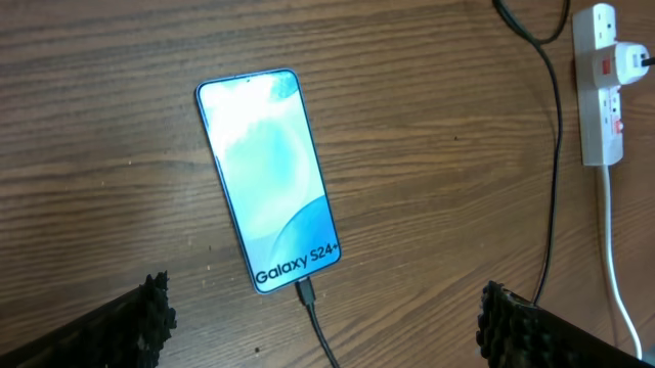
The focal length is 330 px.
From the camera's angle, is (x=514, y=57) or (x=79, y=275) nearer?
(x=79, y=275)

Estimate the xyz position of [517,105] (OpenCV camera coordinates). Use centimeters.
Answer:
(22.2, -9.3, 38.8)

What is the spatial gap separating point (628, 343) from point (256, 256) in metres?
0.647

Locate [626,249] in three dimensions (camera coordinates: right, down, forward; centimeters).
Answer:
(47.4, 10.4, 52.2)

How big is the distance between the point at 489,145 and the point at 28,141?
395 mm

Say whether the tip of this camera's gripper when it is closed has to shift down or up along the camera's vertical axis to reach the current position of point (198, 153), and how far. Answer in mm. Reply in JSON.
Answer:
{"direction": "up", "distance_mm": 55}

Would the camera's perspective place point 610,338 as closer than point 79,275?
No

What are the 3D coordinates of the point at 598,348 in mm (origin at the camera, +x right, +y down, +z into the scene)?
(50, 31, 61)

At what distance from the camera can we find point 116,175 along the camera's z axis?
0.210 metres

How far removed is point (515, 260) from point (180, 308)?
36.6 cm

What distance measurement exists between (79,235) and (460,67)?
14.04 inches

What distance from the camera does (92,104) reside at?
203 millimetres

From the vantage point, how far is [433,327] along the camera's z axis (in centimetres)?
33.9

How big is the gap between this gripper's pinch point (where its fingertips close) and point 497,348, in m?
0.049

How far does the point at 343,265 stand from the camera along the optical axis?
0.944 feet

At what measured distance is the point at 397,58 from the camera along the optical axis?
307 mm

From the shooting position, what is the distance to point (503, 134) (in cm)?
37.7

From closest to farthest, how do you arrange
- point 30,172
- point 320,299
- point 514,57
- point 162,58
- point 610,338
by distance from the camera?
point 30,172 → point 162,58 → point 320,299 → point 514,57 → point 610,338

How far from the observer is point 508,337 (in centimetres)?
8.5

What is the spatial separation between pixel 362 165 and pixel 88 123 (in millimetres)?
200

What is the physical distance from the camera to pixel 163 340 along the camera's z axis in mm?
98

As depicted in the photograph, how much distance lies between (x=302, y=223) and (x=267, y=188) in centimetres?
3.9

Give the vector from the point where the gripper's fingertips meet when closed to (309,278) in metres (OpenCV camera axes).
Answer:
(-0.014, 0.043, 0.175)

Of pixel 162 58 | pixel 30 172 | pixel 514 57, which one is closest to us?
pixel 30 172

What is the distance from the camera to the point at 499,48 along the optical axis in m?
0.371

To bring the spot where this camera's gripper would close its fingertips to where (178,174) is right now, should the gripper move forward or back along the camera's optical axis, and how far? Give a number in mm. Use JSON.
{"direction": "forward", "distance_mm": 131}

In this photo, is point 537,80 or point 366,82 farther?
point 537,80
